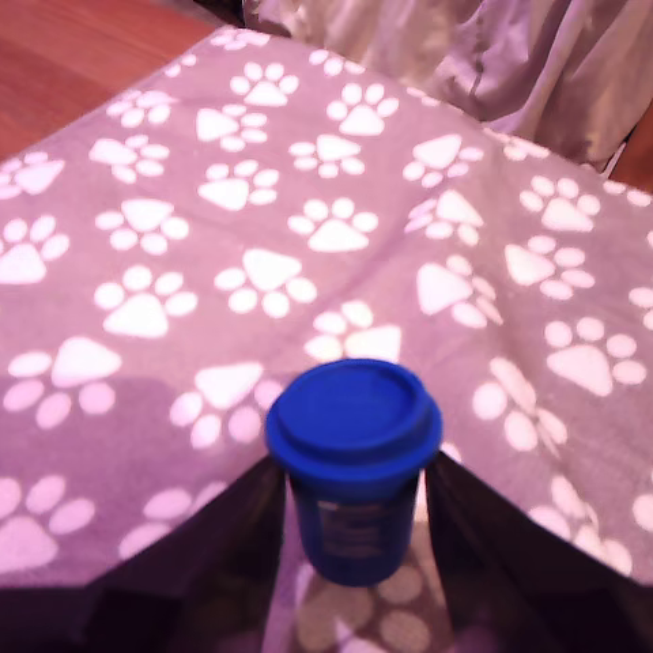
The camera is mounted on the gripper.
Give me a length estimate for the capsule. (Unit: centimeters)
4.6 cm
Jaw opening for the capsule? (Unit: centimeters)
3.0 cm
